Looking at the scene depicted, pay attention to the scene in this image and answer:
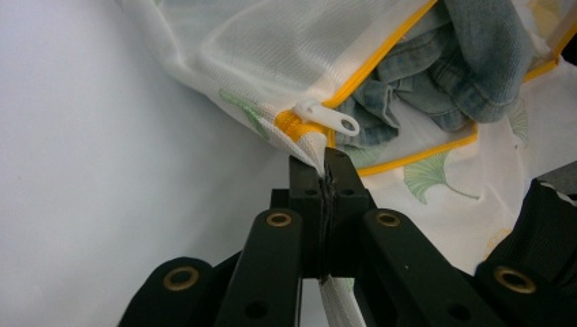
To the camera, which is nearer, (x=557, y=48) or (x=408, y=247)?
(x=408, y=247)

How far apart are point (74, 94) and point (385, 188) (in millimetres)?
234

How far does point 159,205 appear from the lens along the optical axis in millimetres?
184

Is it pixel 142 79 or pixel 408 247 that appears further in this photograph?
pixel 142 79

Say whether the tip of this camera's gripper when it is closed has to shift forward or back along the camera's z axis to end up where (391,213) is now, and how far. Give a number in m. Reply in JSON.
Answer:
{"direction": "back", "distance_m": 0.036}

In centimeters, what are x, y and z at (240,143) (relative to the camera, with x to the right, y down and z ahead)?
(-3.4, -1.4, 20.8)

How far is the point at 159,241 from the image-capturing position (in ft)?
0.57

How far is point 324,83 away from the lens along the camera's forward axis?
12.6cm

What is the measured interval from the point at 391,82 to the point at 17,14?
0.30m

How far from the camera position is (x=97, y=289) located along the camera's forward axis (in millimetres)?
162

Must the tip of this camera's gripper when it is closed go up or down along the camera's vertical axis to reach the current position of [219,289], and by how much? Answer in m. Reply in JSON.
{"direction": "down", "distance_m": 0.019}

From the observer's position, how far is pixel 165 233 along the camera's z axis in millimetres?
177

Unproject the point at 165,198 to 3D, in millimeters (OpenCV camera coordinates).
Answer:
(-78, 22, 186)

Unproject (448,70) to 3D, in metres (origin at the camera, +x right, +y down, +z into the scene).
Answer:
(0.116, -0.068, 0.213)

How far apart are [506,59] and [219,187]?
200 millimetres

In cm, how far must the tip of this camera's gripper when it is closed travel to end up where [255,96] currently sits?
4.1

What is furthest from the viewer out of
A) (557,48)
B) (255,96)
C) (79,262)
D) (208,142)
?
(557,48)

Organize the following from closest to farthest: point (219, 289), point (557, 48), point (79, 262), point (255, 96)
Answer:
point (219, 289)
point (255, 96)
point (79, 262)
point (557, 48)

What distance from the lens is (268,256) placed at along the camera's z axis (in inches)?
2.40

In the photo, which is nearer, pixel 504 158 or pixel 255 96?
pixel 255 96

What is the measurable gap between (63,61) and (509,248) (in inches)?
15.43

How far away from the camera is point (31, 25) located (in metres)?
0.23

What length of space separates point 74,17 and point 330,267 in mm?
290

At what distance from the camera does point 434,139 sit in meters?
0.23

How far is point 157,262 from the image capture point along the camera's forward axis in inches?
6.70

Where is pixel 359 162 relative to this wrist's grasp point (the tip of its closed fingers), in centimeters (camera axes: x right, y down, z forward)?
(4.1, -0.8, 9.7)

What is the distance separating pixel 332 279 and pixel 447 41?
19.5 cm
